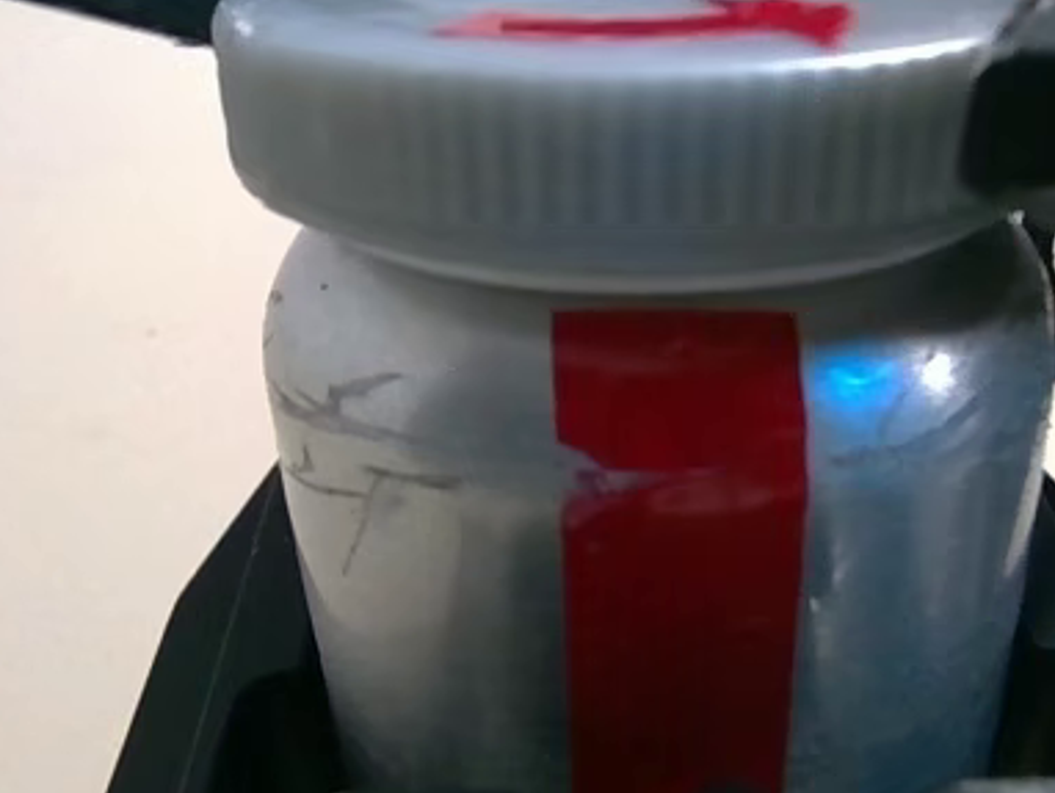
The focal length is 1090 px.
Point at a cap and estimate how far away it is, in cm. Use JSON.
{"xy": [689, 106], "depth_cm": 5.7}
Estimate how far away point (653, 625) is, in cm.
6.9
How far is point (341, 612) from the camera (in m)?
0.079
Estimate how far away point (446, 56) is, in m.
0.060
